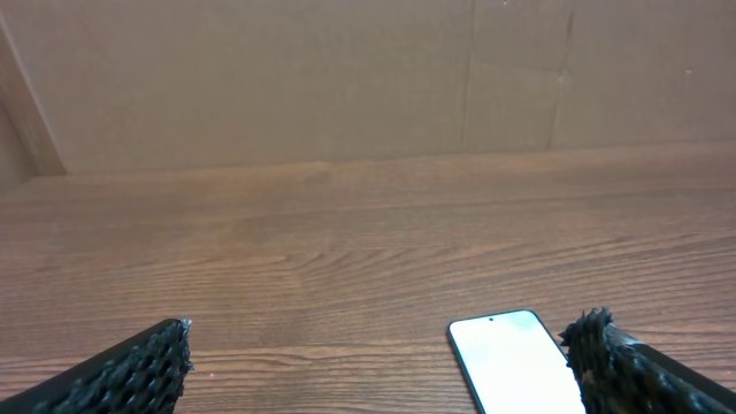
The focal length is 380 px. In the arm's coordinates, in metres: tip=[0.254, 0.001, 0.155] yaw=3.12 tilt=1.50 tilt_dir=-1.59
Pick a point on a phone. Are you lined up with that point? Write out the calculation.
Phone: pixel (520, 378)
Spot straight below the gripper: below the picture
Error right in the picture: about 0.102 m
Error up in the picture: about 0.099 m
Picture right, in the arm's axes = (cos(yaw), sin(yaw)) = (cos(3.12), sin(3.12)) = (-1.000, 0.022)
Picture up, in the arm's axes = (-sin(yaw), cos(yaw)) = (-0.022, -1.000)
Move = error right * picture right + error up * picture up = 0.102 * (-1.000, 0.022) + 0.099 * (-0.022, -1.000) = (-0.104, -0.097) m
Goal = tip + move = (0.254, 0.001) + (-0.104, -0.097) = (0.150, -0.096) m
Distance to move = sqrt((-0.104)^2 + (-0.097)^2) = 0.142 m
Lined up (within 0.02 m)? 0.142 >= 0.02, so no
